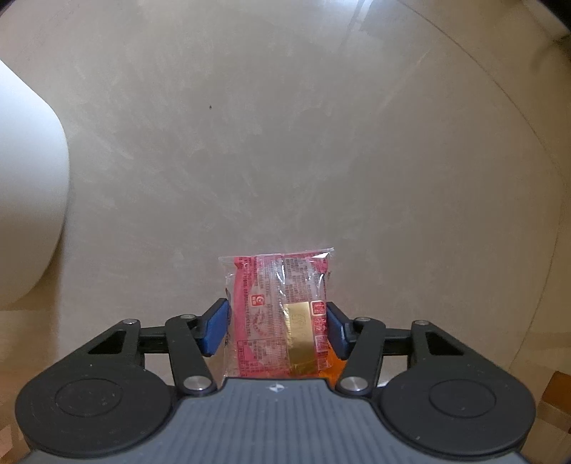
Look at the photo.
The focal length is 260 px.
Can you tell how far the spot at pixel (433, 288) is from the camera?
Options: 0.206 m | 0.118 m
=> 0.206 m
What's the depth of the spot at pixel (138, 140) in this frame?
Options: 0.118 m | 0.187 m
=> 0.187 m
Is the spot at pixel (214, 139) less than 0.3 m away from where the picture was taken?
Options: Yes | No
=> Yes
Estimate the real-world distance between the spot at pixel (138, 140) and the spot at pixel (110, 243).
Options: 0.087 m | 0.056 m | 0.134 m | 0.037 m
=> 0.087 m
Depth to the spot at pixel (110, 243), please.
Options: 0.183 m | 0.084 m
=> 0.183 m
